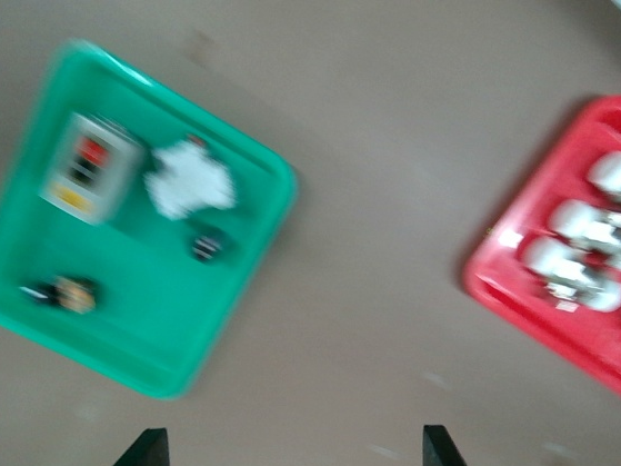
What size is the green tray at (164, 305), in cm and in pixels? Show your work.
Physical size ≈ 27.7 cm
Edges: (12, 167), (246, 284)
Size in the image = √((246 − 12)² + (284 − 167)²) = 262 px
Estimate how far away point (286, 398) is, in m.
0.57
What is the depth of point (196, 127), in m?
0.46
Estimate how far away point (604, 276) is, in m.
0.50
